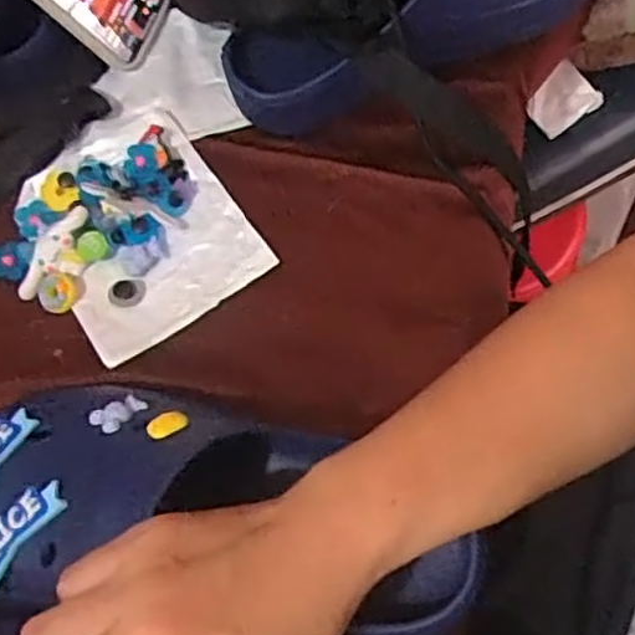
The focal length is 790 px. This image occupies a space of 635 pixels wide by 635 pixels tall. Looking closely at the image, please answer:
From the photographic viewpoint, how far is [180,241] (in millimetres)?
501

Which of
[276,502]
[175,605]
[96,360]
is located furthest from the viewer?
[96,360]

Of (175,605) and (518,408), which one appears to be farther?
(518,408)

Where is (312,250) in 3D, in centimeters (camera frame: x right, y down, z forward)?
(-0.2, -4.2, 48.9)

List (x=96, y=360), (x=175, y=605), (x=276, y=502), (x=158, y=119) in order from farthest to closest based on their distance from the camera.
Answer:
(x=158, y=119) > (x=96, y=360) > (x=276, y=502) > (x=175, y=605)

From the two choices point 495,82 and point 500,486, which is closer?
point 500,486

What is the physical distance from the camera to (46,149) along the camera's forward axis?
1.744 feet

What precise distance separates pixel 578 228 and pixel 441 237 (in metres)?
0.428

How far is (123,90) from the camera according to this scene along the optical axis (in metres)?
0.554

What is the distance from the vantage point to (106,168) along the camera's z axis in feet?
1.658

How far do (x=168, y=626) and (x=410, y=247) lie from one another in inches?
10.72

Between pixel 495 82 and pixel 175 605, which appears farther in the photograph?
pixel 495 82

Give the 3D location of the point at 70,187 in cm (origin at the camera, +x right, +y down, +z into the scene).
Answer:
(-15.4, -8.2, 51.0)

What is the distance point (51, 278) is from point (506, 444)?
0.297m

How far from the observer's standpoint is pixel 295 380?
1.526 ft

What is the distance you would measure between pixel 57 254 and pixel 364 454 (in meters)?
0.251

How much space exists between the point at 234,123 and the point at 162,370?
178 mm

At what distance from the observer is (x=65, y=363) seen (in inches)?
18.87

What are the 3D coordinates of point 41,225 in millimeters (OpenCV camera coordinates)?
(-171, -58, 509)

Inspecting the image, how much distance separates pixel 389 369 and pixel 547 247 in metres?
0.455

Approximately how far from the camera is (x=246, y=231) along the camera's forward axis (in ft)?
1.629

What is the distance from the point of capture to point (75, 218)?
50.0 centimetres

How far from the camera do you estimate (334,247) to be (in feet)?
1.609
